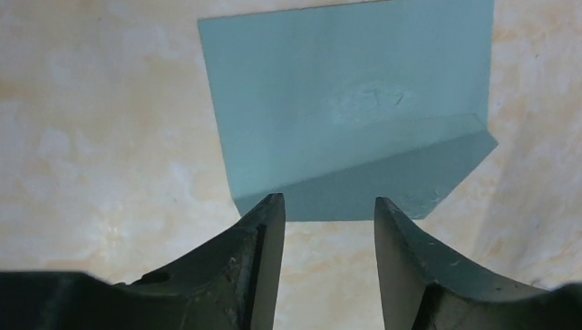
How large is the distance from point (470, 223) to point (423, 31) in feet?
0.599

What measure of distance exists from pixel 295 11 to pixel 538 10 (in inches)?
8.48

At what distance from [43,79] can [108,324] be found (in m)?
0.203

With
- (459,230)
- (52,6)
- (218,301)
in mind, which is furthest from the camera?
(459,230)

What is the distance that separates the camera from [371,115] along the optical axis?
27.6cm

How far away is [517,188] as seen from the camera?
35.7cm

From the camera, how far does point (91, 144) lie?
22.1 cm

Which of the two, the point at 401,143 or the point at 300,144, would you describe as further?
the point at 401,143

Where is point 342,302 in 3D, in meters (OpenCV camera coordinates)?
(0.043, 0.113, 0.321)

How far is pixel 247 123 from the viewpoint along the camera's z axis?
9.72 inches

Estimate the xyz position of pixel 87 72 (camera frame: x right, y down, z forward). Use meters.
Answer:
(-0.104, -0.048, 0.210)

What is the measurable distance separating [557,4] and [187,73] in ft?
1.007

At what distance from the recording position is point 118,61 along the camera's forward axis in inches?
8.39

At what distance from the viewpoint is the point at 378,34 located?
259mm

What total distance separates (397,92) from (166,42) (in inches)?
6.20

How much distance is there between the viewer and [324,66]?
0.253 m

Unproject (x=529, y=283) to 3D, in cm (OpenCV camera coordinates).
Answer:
(26.5, 13.2, 41.2)

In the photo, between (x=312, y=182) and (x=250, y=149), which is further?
(x=312, y=182)

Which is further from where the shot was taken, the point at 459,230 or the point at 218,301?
the point at 459,230

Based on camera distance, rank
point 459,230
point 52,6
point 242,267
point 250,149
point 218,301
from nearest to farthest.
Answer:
point 218,301
point 242,267
point 52,6
point 250,149
point 459,230

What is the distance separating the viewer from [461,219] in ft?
1.124

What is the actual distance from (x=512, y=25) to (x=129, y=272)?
13.10 inches

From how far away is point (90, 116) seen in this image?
0.217 meters
